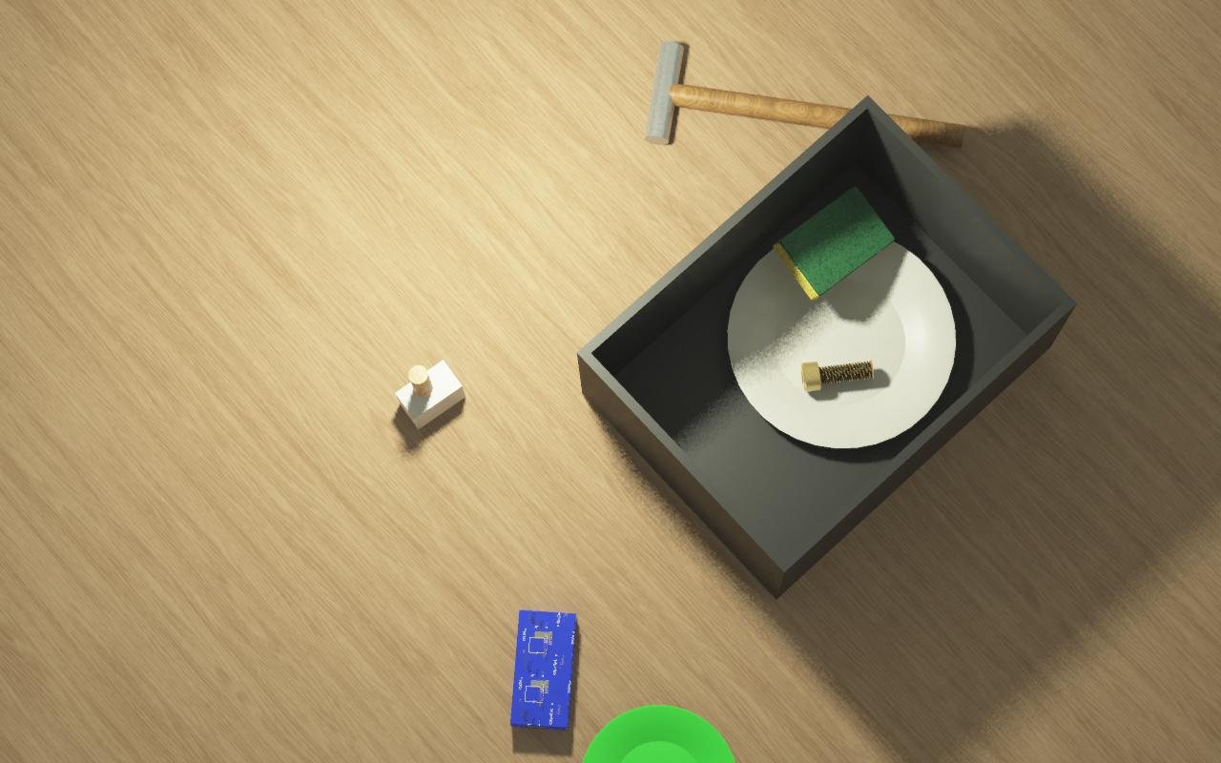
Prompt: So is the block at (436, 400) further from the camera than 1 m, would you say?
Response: yes

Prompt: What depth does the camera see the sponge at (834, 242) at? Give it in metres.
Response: 2.54 m

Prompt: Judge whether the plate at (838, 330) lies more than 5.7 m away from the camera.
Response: no

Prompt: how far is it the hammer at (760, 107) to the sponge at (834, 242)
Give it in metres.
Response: 0.19 m

